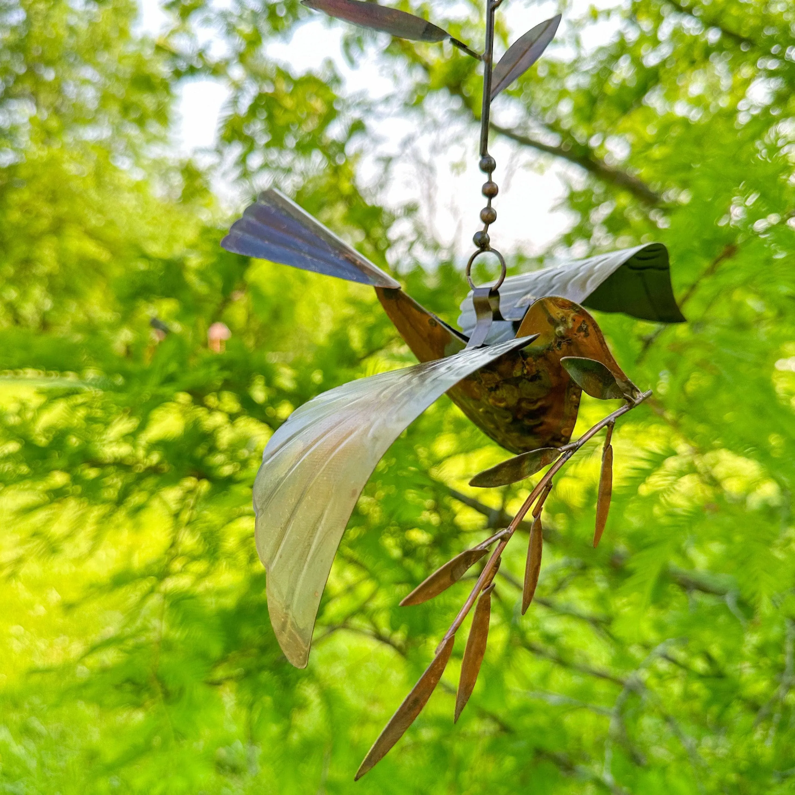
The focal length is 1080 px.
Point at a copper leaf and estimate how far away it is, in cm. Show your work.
Location: (408, 710)
Endpoints: (357, 780), (454, 635)
Size in the image = √((454 − 357)² + (780 − 635)²) = 174 px
True size ≈ 5.8 cm
Depth = focal length × true size ÷ size in the image = 1080 × 5.8 ÷ 174 = 36.0 cm
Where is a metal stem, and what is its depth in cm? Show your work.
Location: (527, 506)
Endpoints: (436, 652), (644, 392)
Size in the image = √((644 − 436)² + (652 − 392)²) = 333 px
True size ≈ 11.9 cm
Depth = focal length × true size ÷ size in the image = 1080 × 11.9 ÷ 333 = 38.6 cm
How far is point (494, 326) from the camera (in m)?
0.458
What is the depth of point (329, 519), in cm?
33.6
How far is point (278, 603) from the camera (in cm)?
34.3
